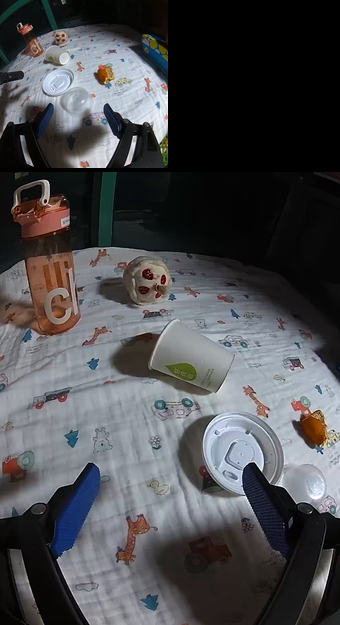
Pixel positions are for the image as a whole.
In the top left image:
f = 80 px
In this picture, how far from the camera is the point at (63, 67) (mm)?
That's 271 mm.

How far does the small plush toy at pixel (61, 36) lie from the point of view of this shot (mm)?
The camera is 361 mm from the small plush toy at pixel (61, 36).

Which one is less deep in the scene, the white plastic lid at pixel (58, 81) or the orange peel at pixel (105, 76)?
The orange peel is closer to the camera.

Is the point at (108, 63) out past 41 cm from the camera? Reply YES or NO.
NO

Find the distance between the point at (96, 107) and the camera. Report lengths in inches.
Looks like 7 in.

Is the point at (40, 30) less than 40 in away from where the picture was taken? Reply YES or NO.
YES

